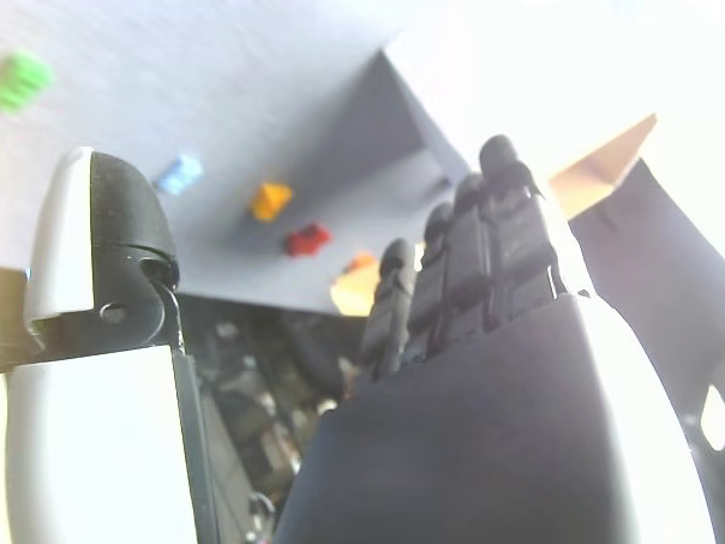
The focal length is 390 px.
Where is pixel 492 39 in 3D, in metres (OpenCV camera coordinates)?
(0.096, -0.171, 0.292)

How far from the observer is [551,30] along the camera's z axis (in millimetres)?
278

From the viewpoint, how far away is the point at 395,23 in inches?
12.35

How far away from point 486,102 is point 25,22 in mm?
267

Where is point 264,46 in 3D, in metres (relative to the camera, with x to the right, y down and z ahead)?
(-0.066, -0.153, 0.282)

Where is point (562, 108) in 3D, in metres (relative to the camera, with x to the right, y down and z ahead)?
(0.135, -0.111, 0.263)

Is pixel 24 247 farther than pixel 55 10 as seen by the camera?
Yes

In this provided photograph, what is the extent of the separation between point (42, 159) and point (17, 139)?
0.066 feet

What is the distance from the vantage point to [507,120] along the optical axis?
27.5cm

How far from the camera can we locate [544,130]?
264 millimetres

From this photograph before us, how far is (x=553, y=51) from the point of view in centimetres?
27.4

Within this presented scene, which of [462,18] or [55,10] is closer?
[55,10]

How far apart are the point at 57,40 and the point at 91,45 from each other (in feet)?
0.05

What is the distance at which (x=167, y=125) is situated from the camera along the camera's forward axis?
301 mm

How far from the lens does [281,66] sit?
11.90 inches

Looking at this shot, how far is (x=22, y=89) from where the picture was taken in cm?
23.3

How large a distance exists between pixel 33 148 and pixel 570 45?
0.36 m

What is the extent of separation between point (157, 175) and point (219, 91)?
0.295 ft

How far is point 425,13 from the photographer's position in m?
0.32

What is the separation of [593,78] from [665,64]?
26.2cm
